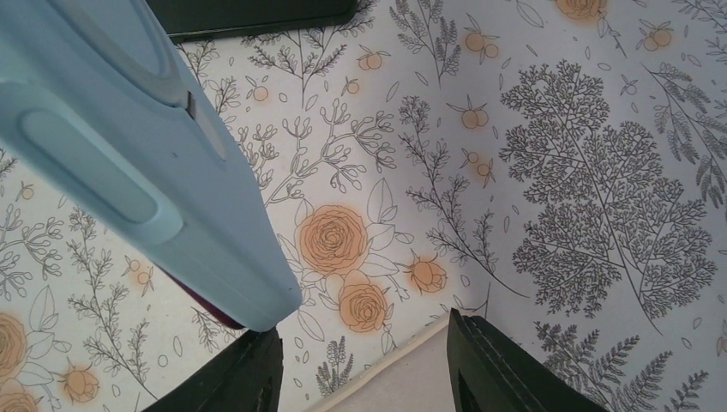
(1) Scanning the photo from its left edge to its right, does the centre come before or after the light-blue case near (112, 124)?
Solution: after
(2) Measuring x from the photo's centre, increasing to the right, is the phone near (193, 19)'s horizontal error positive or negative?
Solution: negative
